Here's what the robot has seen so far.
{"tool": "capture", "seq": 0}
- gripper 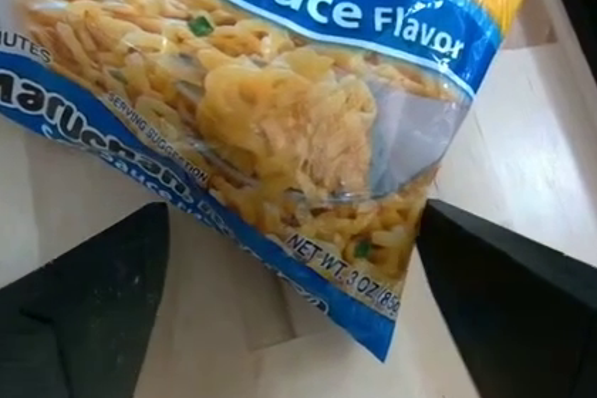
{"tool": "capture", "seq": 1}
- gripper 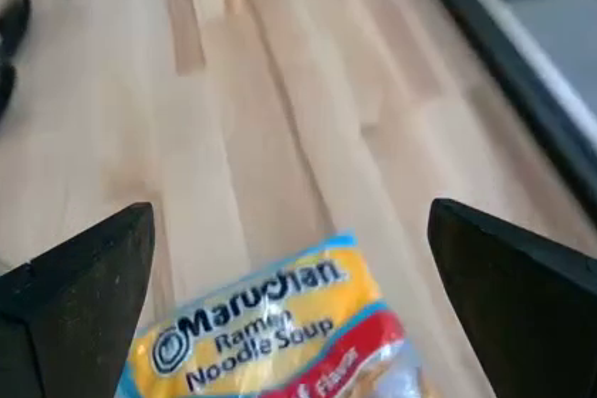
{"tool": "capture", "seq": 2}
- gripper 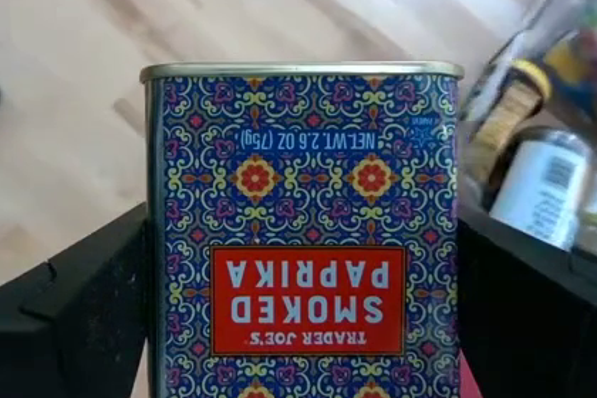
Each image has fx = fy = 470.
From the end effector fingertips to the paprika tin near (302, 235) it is 2.0 cm.
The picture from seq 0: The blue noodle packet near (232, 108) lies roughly 3.7 cm from the fingertips.
